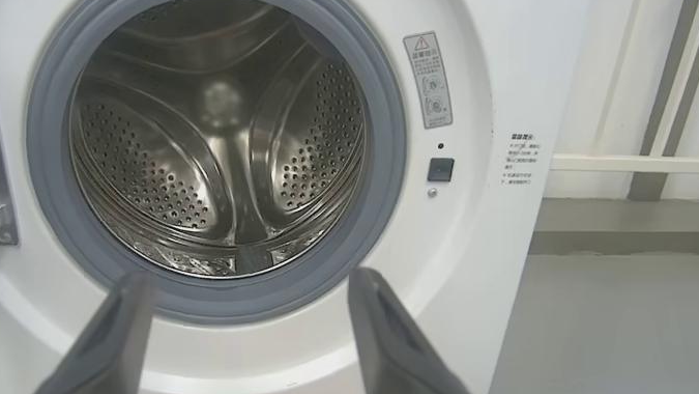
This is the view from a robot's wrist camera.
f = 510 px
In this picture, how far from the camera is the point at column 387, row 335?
About 8.5 cm.

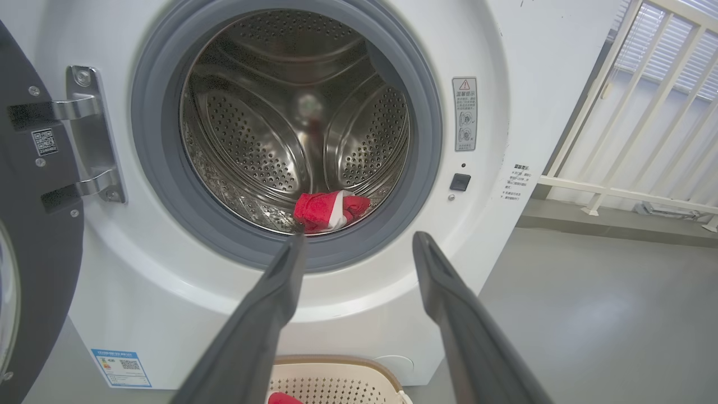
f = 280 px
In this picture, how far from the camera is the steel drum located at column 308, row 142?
About 65.1 cm.

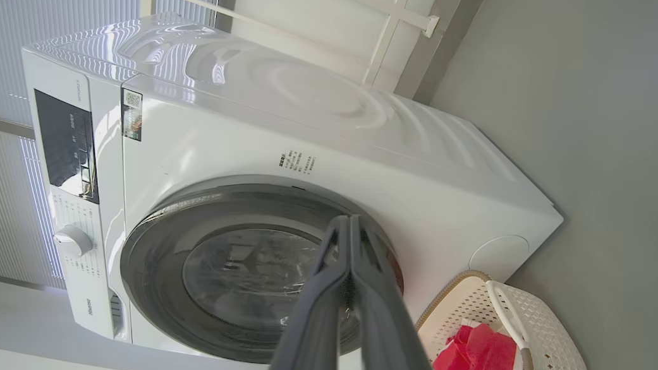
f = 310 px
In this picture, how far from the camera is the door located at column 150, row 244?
About 46.1 cm.

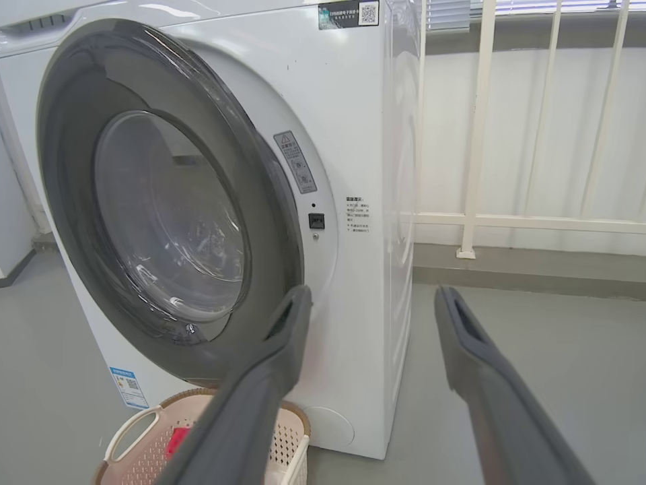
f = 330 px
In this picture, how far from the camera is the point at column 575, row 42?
About 106.4 cm.

